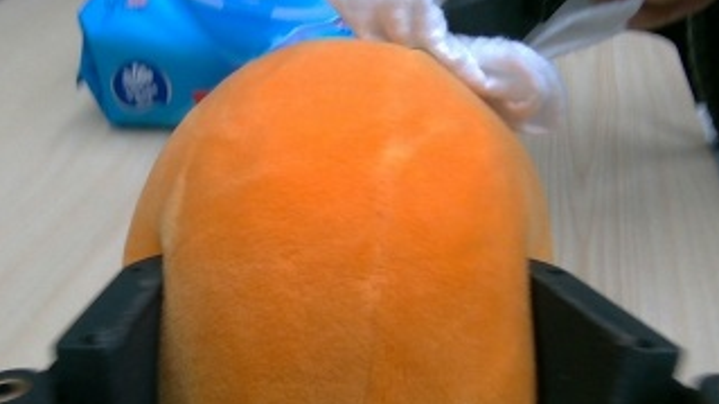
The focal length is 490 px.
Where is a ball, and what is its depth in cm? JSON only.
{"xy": [348, 262], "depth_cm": 7.0}
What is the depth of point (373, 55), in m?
0.087
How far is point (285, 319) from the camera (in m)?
0.070
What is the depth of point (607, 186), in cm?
25.1
